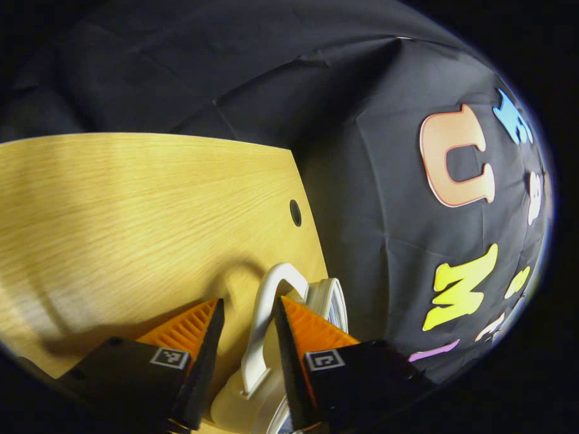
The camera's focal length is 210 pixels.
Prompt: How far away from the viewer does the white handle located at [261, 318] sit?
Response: Somewhere near 12.0 cm.

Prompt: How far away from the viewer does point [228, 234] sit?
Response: Somewhere near 17.2 cm.

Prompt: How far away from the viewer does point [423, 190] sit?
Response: Somewhere near 40.9 cm.

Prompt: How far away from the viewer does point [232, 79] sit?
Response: Somewhere near 31.1 cm.

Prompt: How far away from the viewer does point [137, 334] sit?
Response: Somewhere near 6.8 cm.

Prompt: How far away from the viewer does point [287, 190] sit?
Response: Somewhere near 35.7 cm.

